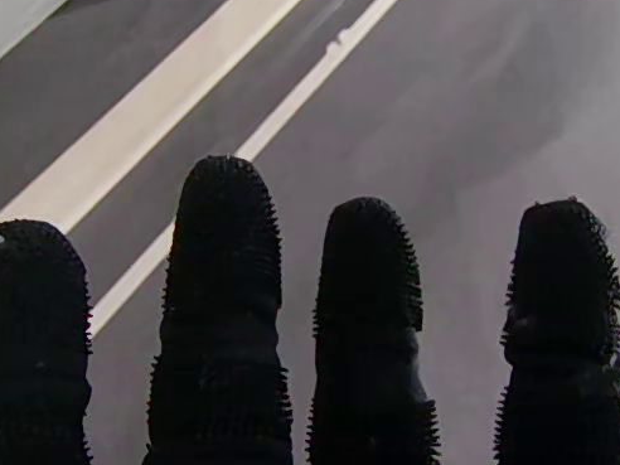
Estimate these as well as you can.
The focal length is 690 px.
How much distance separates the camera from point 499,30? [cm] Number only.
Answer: 67.6
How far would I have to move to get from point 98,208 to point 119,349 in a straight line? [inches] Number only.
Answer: 3.9
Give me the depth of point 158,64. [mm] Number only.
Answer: 541
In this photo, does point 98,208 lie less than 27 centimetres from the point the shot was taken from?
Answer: nope
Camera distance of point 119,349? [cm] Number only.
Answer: 48.7
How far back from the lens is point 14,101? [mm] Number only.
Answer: 491
